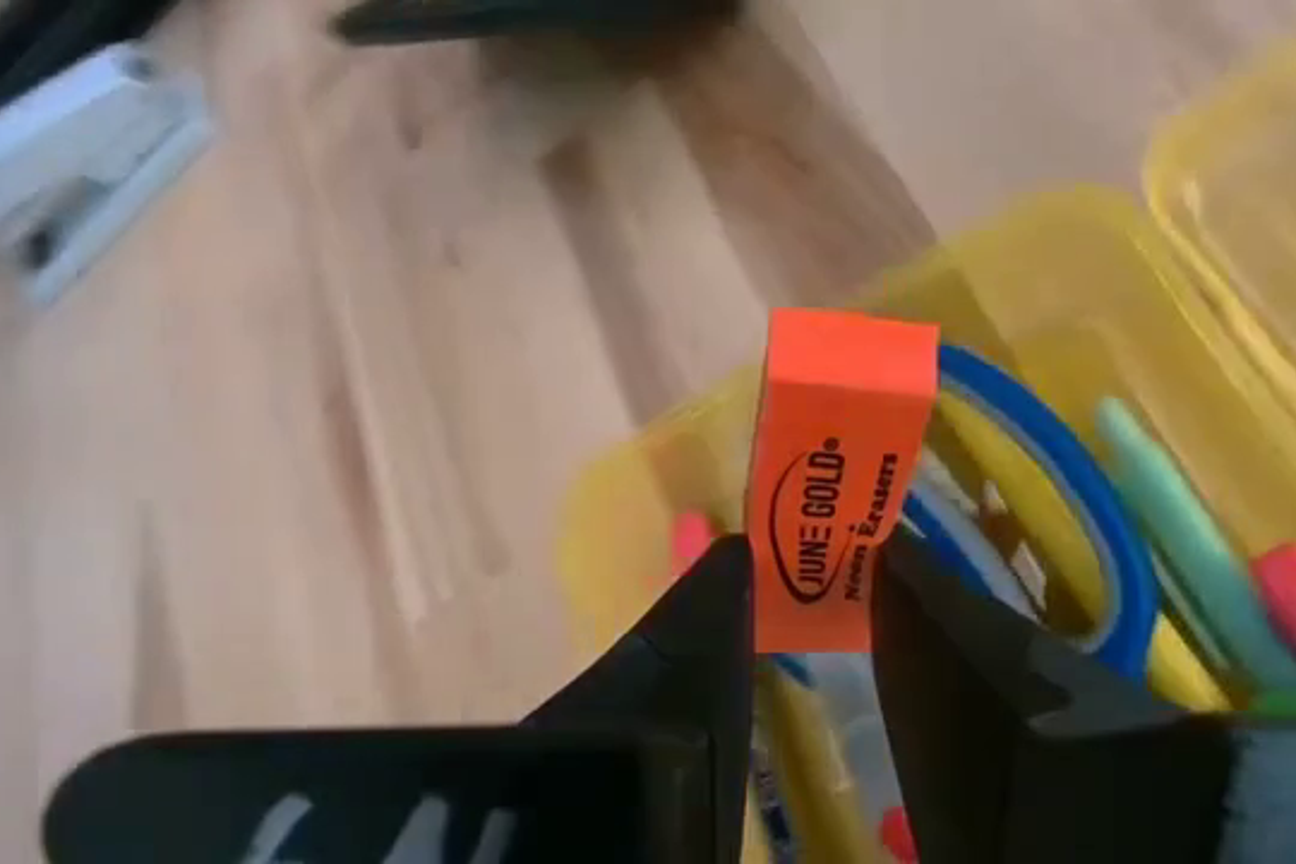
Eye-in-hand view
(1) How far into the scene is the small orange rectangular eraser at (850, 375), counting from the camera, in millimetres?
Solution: 85 mm
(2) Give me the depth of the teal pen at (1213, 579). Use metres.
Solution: 0.131 m
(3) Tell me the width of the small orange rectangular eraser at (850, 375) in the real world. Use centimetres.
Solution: 1.8 cm
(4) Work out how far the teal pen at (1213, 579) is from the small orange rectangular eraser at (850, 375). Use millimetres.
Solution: 88 mm
